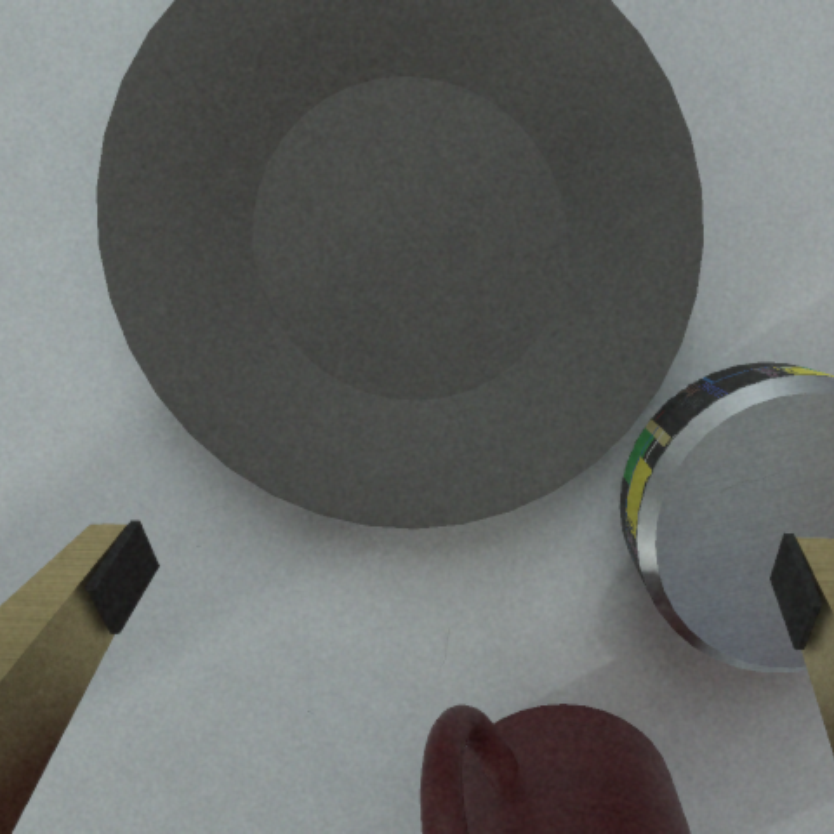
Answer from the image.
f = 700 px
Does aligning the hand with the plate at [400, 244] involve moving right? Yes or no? no
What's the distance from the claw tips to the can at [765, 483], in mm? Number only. 96
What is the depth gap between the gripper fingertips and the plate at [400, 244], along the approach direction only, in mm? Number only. 102
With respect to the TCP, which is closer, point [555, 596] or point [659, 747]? point [555, 596]
